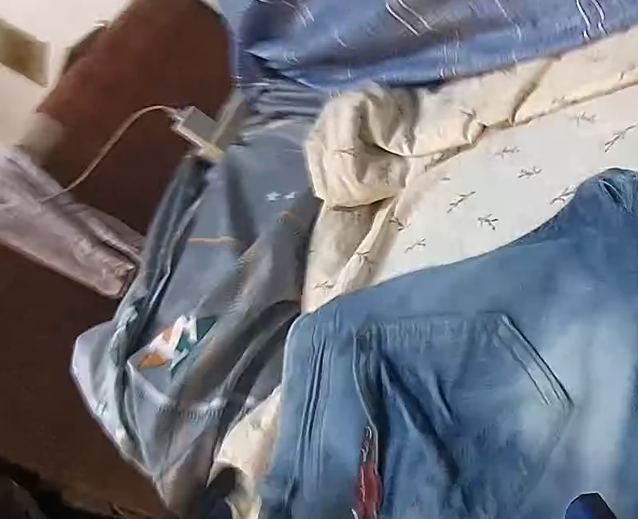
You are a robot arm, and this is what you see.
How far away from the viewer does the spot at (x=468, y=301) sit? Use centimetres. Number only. 24.9
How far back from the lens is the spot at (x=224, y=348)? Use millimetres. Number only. 442
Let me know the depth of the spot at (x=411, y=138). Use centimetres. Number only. 46.1
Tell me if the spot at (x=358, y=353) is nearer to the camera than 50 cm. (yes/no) yes
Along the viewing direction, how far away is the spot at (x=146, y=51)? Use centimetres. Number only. 92.4
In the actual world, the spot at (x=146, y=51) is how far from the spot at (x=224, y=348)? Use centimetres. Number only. 76.0
